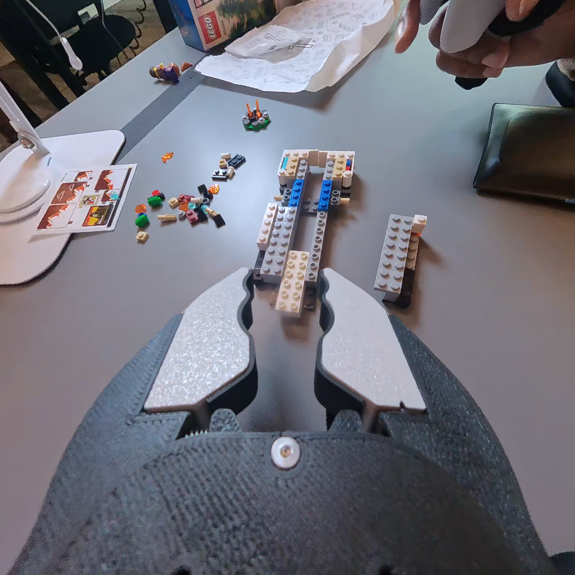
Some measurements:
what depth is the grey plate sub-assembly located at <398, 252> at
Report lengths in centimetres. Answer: 16.3 cm
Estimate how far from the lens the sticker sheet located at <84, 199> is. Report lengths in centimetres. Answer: 25.3 cm
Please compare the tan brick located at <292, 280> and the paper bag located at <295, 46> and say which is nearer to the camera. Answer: the tan brick
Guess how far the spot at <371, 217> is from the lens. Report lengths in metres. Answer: 0.201 m
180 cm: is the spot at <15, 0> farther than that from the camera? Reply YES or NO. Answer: NO
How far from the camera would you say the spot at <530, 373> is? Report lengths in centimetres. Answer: 13.6 cm
